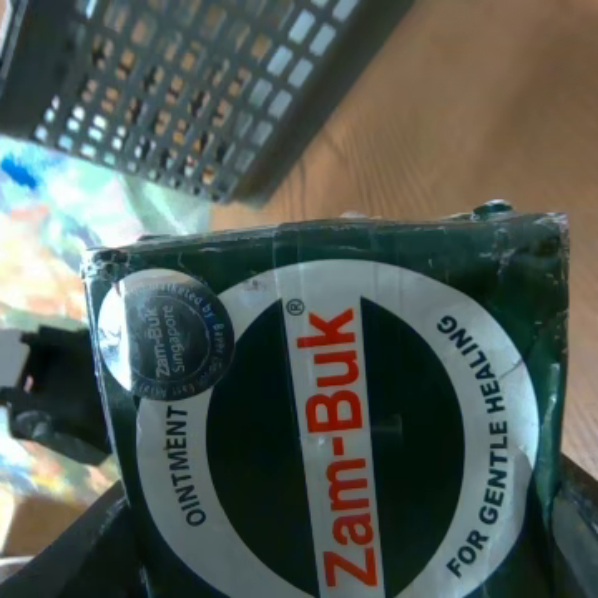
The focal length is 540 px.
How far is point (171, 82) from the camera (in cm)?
49.2
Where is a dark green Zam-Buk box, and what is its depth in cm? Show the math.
Position in the image: (333, 354)
Endpoints: (104, 402), (563, 399)
Apparent span = √((563 − 104)² + (402 − 399)²) = 459 px
True span ≈ 6.0 cm
Distance = focal length × true span / apparent span = 540 × 6.0 / 459 = 7.1 cm
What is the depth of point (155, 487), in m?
0.072
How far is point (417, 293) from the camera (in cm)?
6.8
